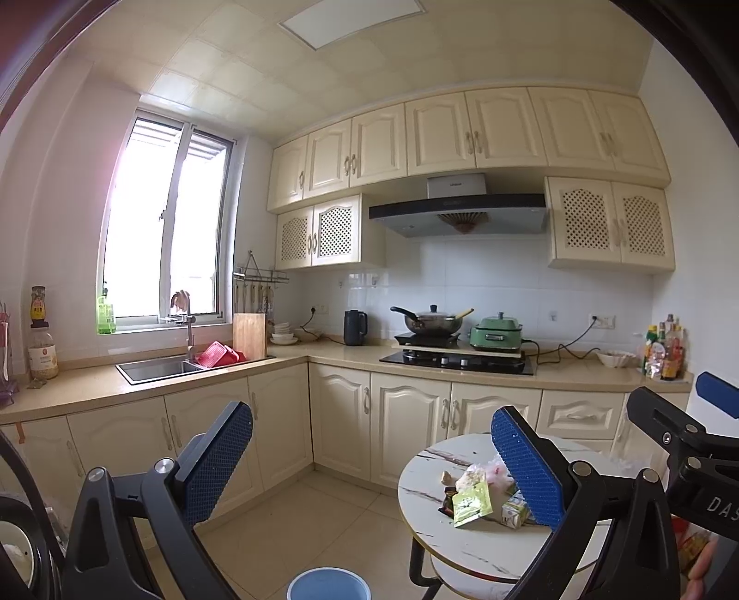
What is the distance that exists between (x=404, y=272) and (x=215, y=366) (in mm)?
1340

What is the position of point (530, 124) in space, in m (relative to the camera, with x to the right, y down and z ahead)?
(0.850, -1.059, 1.134)

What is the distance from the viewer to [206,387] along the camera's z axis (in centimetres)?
111.9

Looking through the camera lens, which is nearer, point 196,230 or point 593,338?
point 593,338

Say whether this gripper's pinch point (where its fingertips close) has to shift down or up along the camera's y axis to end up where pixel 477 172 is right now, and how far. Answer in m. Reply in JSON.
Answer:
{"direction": "up", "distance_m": 0.829}

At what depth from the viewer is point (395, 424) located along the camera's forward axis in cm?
146.5

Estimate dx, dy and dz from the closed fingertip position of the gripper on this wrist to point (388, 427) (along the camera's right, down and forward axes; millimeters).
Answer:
(92, 517, 1357)

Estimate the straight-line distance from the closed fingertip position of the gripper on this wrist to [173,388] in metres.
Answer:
1.182

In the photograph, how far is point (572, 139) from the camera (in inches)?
40.64

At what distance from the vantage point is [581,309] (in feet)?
4.716

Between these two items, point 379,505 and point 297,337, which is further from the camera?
point 297,337

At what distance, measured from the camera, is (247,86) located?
50.56 inches

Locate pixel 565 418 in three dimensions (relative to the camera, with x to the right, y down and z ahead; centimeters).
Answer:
(85.3, 42.1, 104.0)

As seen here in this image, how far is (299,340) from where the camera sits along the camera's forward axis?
7.147 feet

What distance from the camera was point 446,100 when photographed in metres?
1.354

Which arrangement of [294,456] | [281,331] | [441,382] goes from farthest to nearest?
1. [281,331]
2. [294,456]
3. [441,382]

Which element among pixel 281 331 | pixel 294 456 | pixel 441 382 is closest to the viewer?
pixel 441 382

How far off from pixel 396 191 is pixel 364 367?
1.087 meters

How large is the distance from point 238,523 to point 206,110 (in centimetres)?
257.9

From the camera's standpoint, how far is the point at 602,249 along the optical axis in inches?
43.54

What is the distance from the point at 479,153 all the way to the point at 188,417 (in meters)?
1.885

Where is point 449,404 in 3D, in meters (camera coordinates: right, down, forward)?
(0.370, 0.383, 1.314)

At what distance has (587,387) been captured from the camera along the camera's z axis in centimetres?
98.8

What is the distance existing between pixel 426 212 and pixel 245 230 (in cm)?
129.5

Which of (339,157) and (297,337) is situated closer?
(339,157)

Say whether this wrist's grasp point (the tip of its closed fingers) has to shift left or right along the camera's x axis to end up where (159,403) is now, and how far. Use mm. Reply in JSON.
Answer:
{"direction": "left", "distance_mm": 834}

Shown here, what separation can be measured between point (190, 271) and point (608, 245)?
8.046 feet
